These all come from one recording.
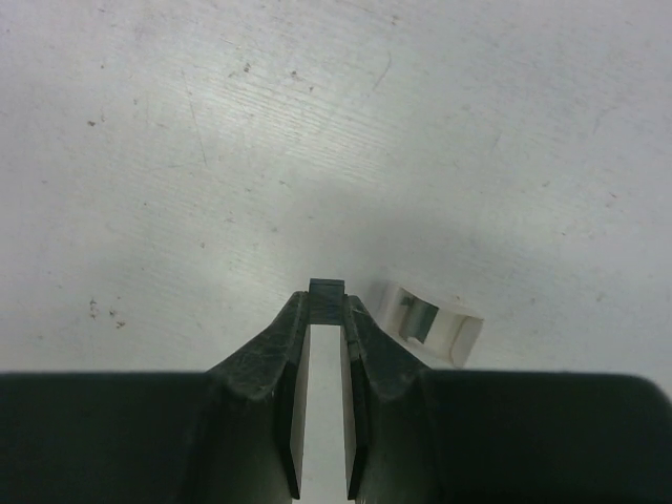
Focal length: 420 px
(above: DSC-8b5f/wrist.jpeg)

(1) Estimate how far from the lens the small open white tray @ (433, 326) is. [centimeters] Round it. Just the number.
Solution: 23
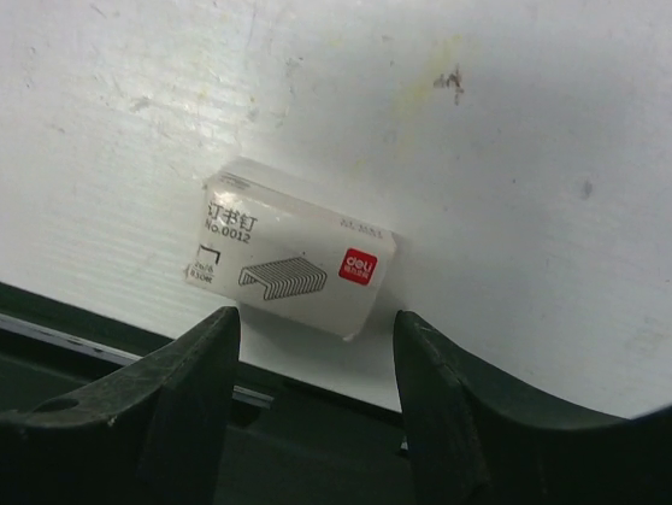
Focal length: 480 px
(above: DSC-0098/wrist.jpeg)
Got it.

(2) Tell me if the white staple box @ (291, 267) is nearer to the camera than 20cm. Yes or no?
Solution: Yes.
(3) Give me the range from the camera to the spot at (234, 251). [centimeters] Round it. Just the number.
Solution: 12
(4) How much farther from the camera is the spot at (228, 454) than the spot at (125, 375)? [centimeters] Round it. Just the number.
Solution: 10
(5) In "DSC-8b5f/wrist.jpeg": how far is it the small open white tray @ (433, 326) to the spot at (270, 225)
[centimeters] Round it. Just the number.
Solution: 10
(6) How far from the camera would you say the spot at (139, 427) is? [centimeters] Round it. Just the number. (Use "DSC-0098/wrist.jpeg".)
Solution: 7
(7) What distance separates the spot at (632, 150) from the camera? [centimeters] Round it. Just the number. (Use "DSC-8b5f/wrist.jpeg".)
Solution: 22
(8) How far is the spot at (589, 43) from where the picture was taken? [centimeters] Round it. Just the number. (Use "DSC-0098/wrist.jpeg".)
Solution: 11
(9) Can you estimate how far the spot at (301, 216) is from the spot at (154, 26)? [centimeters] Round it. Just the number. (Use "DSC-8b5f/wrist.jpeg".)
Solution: 12
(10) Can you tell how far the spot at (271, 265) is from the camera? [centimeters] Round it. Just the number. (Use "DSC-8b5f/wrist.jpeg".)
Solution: 22
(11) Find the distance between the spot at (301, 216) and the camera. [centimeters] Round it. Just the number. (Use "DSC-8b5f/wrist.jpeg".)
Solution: 22
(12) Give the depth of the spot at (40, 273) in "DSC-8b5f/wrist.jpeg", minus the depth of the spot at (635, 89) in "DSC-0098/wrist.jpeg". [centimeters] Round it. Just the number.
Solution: 11
